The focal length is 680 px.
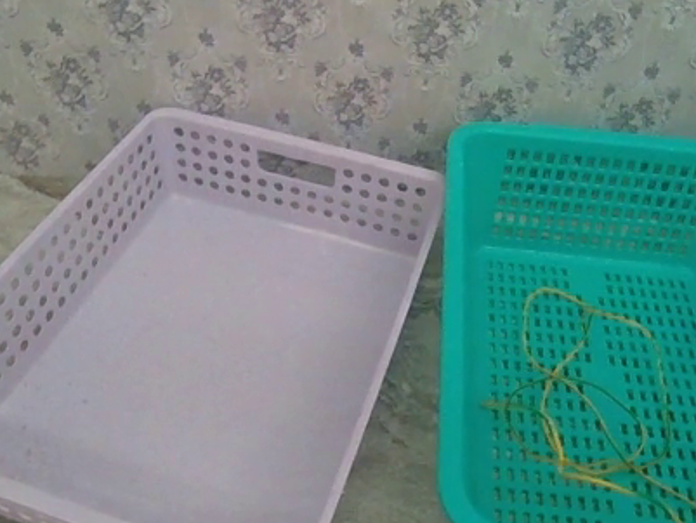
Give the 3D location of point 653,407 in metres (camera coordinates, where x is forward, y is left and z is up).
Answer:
(0.476, -0.218, -0.104)

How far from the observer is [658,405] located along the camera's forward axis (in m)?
0.478

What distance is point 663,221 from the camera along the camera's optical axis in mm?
563

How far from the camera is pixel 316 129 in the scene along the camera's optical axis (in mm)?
589

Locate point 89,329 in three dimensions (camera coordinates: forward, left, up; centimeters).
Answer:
(50.1, 19.2, -5.0)

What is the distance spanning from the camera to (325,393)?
1.552 ft

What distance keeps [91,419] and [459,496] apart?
0.852 feet

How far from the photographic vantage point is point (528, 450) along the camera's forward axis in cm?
44.7

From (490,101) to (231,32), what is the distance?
212 millimetres

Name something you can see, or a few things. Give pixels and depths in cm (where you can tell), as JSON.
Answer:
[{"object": "lilac basket", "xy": [290, 165], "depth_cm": 56.6}, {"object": "separate yellow strand", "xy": [604, 417]}, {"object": "teal basket", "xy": [604, 146], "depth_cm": 53.3}]

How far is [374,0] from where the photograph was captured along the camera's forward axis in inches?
20.18

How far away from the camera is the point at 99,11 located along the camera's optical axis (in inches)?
20.69

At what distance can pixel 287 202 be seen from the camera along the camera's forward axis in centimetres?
58.6

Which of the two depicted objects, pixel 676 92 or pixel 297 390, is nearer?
pixel 297 390

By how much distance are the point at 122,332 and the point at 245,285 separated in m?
0.101

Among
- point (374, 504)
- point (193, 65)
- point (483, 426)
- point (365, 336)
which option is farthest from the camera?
point (193, 65)

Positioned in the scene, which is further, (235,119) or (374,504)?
(235,119)

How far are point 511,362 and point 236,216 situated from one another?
0.265m
